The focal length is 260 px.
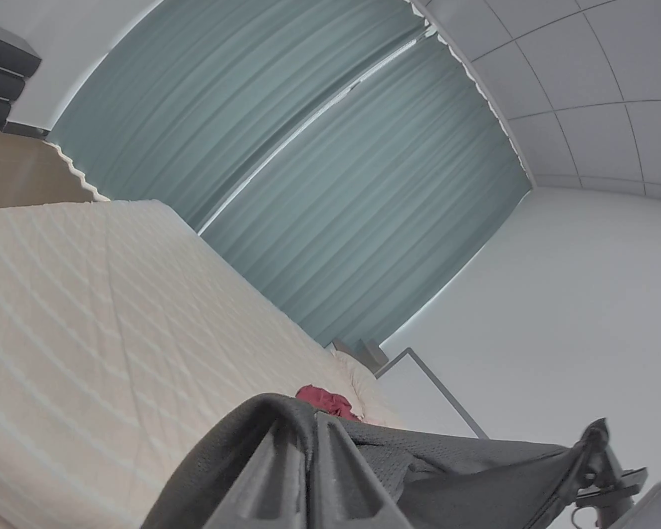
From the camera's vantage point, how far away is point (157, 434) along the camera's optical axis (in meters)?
0.367

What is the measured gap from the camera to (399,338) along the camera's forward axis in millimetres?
2216

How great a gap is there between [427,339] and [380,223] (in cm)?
100.1

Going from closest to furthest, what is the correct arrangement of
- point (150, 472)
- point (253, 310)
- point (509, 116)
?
point (150, 472) < point (253, 310) < point (509, 116)

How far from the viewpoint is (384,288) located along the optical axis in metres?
2.213

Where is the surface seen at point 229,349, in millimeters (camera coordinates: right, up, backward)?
(-350, -294, -832)

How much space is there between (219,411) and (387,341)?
1.945 meters

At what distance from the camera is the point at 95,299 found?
1.527 feet

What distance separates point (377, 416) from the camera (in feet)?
4.304

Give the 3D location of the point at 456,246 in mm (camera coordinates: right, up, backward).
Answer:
(1149, 171, -2265)

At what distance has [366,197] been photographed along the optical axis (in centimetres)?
197.7

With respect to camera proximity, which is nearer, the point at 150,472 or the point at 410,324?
the point at 150,472

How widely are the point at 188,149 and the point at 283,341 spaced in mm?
1477

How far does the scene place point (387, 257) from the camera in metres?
2.138

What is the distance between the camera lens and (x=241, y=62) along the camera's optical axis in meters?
1.533

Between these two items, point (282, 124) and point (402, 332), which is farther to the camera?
point (402, 332)

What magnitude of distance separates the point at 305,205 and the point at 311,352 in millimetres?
1045

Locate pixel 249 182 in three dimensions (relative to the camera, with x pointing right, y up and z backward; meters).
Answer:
(-0.571, 0.590, -1.757)

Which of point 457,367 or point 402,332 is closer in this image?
point 457,367

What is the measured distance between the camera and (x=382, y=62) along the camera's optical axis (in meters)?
1.739

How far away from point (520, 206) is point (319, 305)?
225.0 cm

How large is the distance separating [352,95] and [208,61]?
1086 mm

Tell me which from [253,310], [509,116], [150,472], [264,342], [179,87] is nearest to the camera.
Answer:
[150,472]
